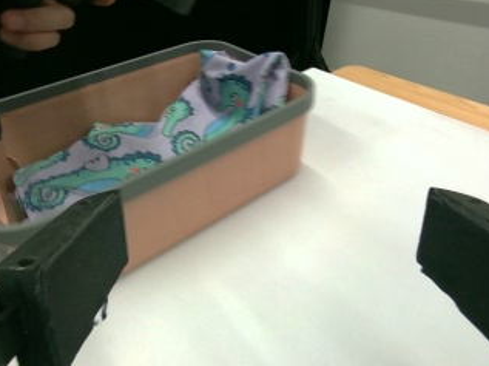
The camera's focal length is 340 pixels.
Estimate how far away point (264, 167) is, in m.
0.290
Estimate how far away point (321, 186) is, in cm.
31.4
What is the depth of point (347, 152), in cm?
35.0
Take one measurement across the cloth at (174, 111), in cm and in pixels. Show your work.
Physical size ≈ 26.1 cm
Edge pixels: (16, 191), (285, 57)
Size in pixels = √((285 - 16)² + (191 - 57)²) = 301 px
